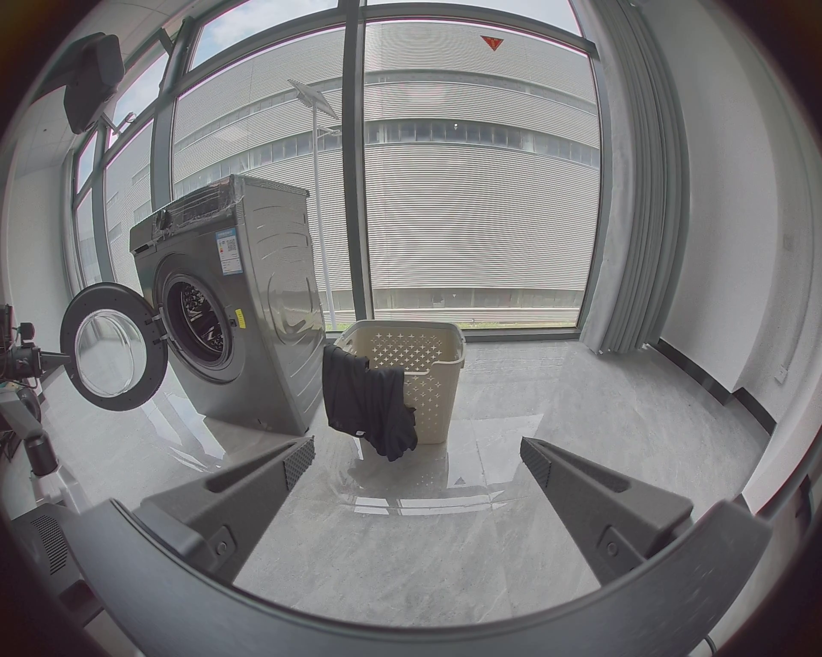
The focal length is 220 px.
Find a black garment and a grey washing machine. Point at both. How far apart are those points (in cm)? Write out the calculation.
Black garment: pixel (368, 401), depth ≈ 56.9 cm
Grey washing machine: pixel (274, 283), depth ≈ 56.6 cm
Difference in the image plane ≈ 42.6 cm
Depth difference = 56.9 - 56.6 = 0.3 cm
Straight-line distance = sqrt(difference in the image plane^2 + depth difference^2) = sqrt(42.6^2 + 0.3^2) = 42.6 cm
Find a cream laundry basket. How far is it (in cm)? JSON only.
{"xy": [437, 343], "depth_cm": 78.5}
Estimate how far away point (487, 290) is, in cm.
129.6
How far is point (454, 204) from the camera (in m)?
1.080
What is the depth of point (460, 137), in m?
0.916
